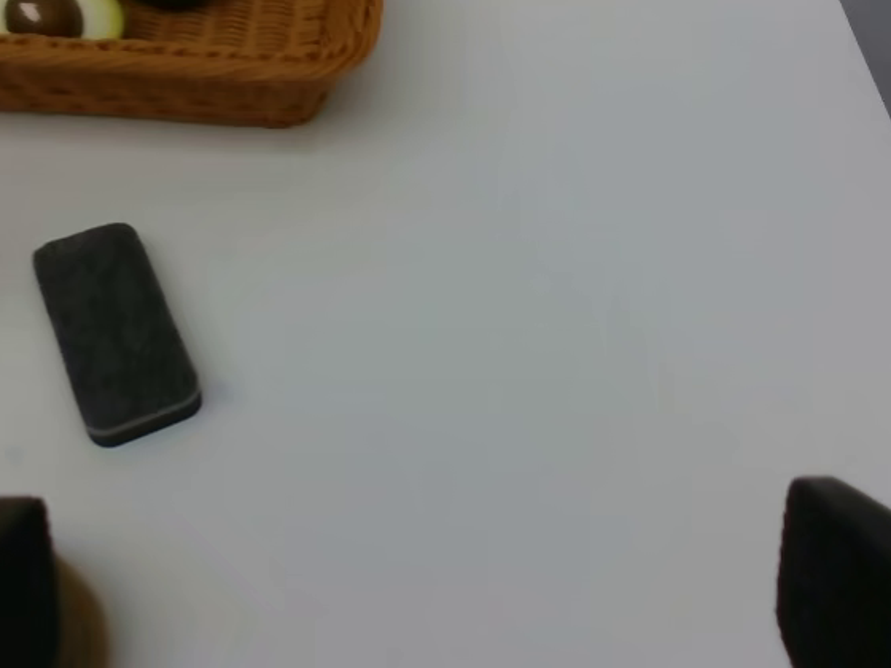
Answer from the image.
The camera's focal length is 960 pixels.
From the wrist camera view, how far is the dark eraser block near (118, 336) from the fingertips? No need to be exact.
0.33m.
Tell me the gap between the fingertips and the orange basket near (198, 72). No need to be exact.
0.39m.
